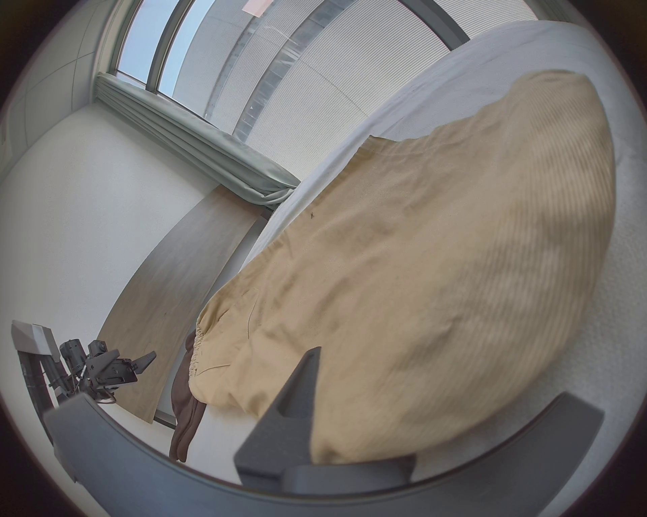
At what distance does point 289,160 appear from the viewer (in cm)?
109.1

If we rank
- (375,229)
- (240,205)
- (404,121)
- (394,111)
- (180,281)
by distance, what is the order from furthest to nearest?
(240,205) → (180,281) → (394,111) → (404,121) → (375,229)

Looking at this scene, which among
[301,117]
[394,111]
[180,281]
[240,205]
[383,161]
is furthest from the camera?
[240,205]

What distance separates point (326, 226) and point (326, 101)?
107.9 cm

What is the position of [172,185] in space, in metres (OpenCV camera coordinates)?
(-1.042, -0.507, 0.917)

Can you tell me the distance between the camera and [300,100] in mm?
803

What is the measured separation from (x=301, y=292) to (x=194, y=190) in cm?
135.2

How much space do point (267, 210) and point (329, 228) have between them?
4.143 ft

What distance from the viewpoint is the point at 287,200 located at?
1.089 meters

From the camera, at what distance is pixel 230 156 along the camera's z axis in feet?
3.159

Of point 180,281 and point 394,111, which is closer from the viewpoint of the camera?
point 394,111

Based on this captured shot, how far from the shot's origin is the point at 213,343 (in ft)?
0.674

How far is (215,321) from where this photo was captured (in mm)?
296

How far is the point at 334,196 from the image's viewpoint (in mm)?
193

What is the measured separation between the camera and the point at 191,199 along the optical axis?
980 mm

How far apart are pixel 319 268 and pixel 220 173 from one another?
1274 millimetres

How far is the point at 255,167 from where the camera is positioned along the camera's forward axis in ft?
3.362

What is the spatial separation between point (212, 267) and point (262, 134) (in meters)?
0.912

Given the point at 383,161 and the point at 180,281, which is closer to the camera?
the point at 383,161

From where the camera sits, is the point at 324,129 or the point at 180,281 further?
the point at 324,129

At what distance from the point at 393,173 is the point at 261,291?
0.603 ft

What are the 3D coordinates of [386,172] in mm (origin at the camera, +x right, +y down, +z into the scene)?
(55, -75, 138)

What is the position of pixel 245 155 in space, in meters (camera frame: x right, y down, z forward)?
(-0.511, -0.680, 0.981)
